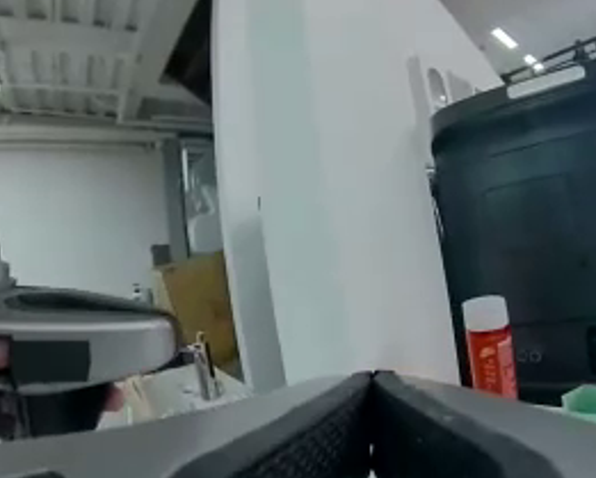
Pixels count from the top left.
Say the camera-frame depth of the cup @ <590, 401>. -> About 0.298 metres
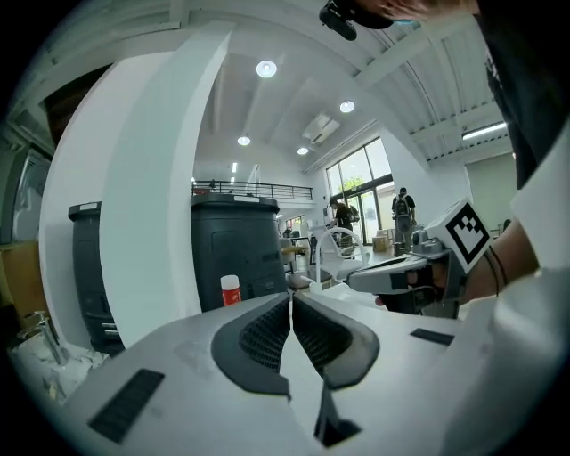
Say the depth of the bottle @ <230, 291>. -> About 0.389 metres
